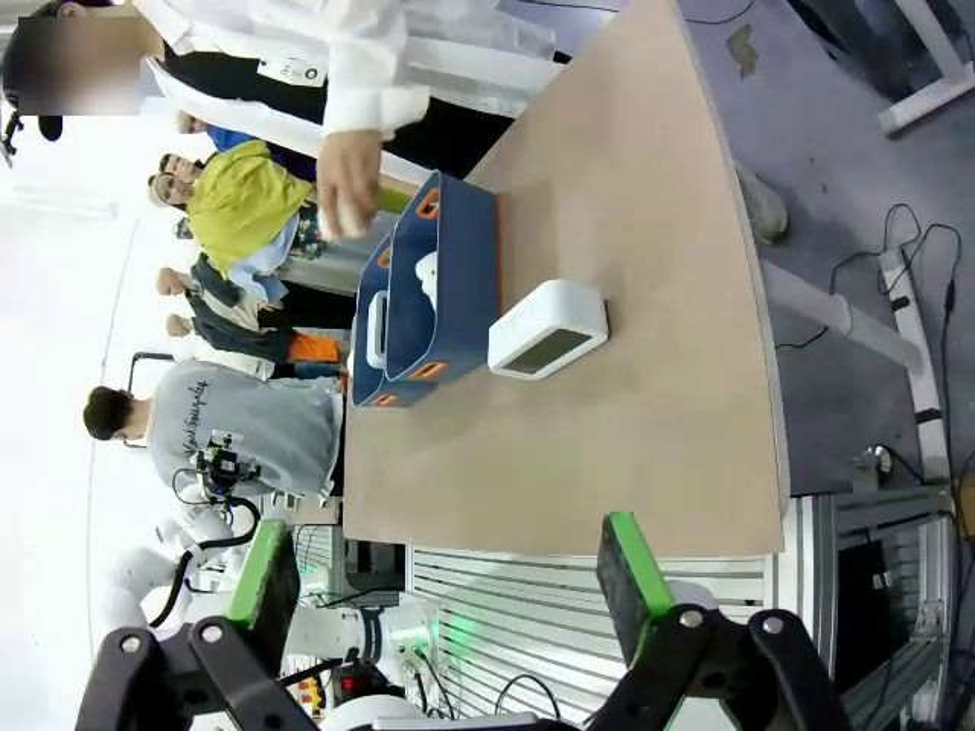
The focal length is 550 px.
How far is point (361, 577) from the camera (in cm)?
219.3
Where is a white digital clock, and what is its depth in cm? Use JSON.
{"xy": [556, 323], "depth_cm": 49.3}
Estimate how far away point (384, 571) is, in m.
2.25
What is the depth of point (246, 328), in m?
3.13
